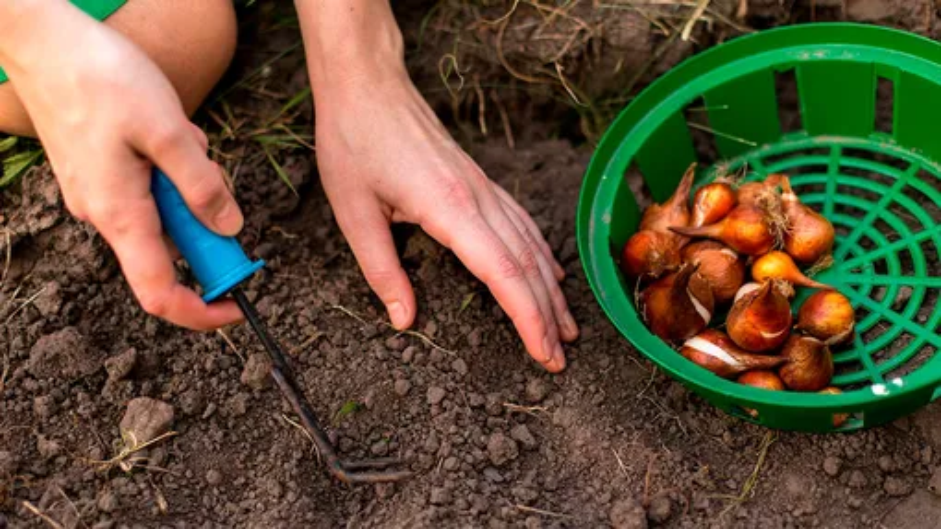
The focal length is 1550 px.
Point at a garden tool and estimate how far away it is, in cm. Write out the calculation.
Position in the image: (222, 282)
Edges: (155, 168), (366, 481)
Apparent span = √((366 - 155)² + (481 - 168)²) = 377 px
Physical span ≈ 18.7 cm
Depth = focal length · physical span / apparent span = 1550 · 18.7 / 377 = 76.9 cm
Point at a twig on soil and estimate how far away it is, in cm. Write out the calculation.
Position in the image: (392, 327)
Edges: (333, 306), (454, 352)
Apparent span = √((454 - 333)² + (352 - 306)²) = 129 px
Physical span ≈ 7.7 cm
Depth = focal length · physical span / apparent span = 1550 · 7.7 / 129 = 92.5 cm
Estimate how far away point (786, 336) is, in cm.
87.7
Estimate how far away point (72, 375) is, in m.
0.888
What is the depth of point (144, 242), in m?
0.731
